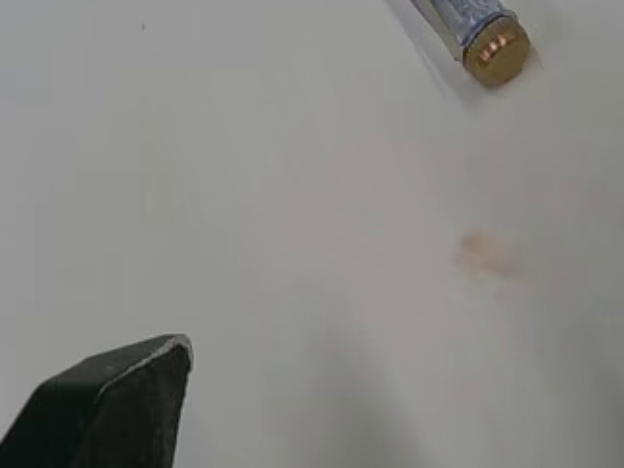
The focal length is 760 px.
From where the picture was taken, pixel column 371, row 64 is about 16 centimeters away.
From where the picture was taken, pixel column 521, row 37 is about 14 centimeters away.
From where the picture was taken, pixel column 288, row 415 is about 14 centimeters away.
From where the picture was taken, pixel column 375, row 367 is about 14 centimeters away.
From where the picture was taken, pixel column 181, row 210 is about 17 centimeters away.
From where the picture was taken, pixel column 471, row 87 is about 15 centimeters away.
